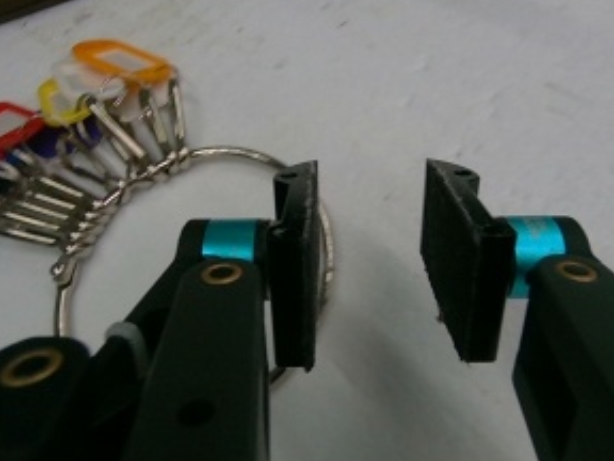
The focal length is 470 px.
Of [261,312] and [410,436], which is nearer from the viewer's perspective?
[261,312]

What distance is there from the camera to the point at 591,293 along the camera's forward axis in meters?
0.067

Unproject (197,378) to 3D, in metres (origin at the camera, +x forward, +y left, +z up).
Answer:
(0.056, 0.013, -0.017)

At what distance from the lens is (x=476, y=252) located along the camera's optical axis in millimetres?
77

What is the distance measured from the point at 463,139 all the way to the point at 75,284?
0.131 m

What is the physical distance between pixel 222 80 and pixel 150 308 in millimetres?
128

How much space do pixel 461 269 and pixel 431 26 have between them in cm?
12.8

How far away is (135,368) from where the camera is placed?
68 mm

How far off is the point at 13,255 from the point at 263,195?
3.37 inches

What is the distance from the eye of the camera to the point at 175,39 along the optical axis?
0.663ft

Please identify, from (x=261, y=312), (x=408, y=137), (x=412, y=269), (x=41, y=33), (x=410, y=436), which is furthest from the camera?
(x=41, y=33)

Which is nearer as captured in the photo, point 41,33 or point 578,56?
point 578,56

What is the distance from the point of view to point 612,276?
70 millimetres

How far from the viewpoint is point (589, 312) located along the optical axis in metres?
0.063

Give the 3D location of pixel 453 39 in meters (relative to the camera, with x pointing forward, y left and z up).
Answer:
(0.171, -0.055, 0.072)

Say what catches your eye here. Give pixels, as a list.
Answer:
- ring (203,154)

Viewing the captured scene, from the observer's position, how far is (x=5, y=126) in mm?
174

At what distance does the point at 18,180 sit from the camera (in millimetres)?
168
